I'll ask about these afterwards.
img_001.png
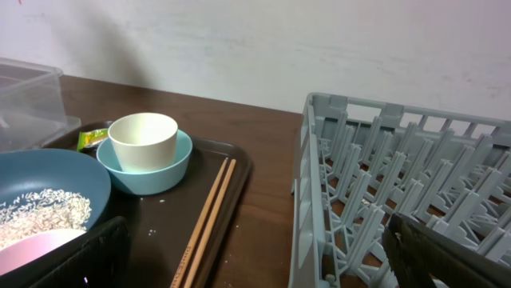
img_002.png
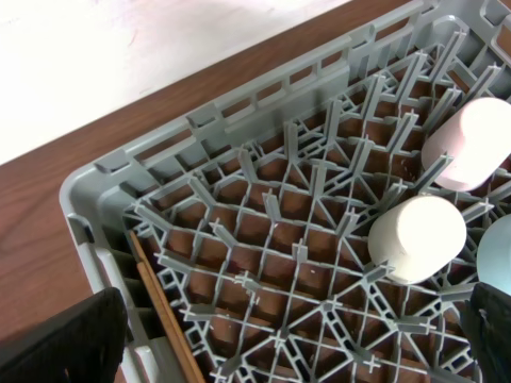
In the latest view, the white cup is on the right.
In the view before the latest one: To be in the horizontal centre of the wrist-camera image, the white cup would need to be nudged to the right.
